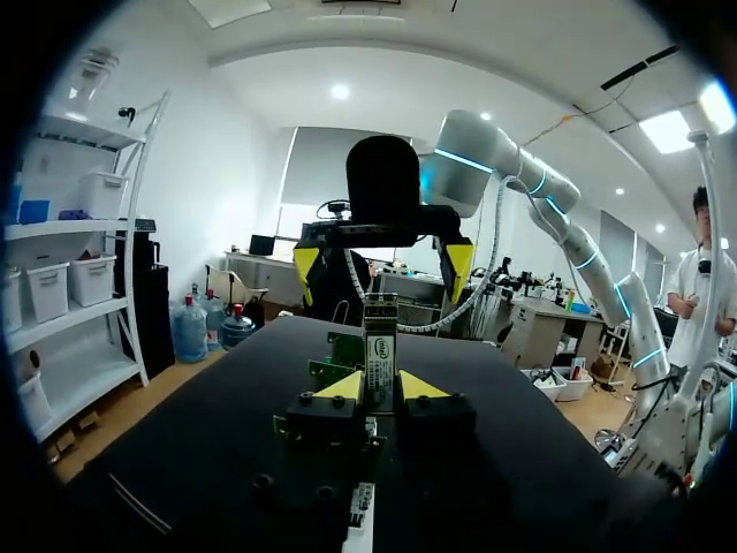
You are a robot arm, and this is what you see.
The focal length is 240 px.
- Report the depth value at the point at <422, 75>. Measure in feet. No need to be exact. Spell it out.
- Five feet
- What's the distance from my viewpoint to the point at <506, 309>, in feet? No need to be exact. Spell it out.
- Seven feet
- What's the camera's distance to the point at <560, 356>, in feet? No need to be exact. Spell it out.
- Six feet
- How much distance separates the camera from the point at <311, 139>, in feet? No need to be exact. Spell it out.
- Nine feet
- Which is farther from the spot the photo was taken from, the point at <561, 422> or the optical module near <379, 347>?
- The point at <561, 422>
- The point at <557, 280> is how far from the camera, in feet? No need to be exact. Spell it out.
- Eight feet
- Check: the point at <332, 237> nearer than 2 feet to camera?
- Yes
